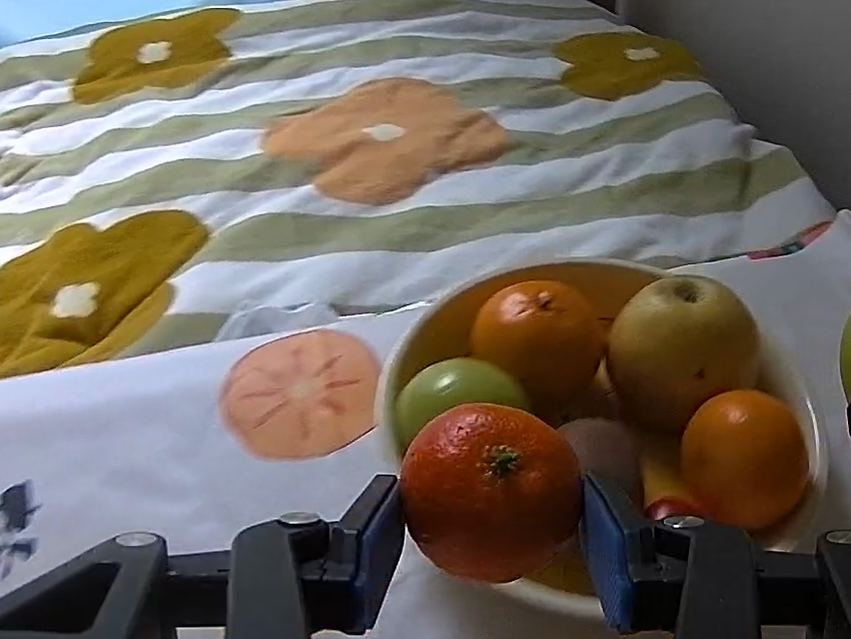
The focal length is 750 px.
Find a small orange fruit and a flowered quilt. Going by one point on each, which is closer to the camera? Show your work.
Small orange fruit: at (493, 494), depth ≈ 13.4 cm
Flowered quilt: at (136, 186), depth ≈ 78.3 cm
Compare the depths: 13.4 < 78.3
Closer to the camera: small orange fruit
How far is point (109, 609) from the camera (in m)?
0.076
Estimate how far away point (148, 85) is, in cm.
96.9
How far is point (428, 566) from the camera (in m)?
0.296
